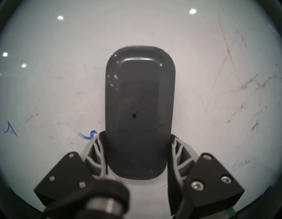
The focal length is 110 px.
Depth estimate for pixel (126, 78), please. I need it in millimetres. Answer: Approximately 89 millimetres.
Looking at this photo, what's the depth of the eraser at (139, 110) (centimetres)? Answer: I'd estimate 9.3 centimetres.
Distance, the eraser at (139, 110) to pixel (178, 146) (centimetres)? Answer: They're about 4.8 centimetres apart.
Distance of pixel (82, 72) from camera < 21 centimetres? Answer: yes
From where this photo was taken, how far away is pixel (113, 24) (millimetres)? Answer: Depth: 98 millimetres.
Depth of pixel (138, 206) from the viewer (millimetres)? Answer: I'd estimate 136 millimetres.
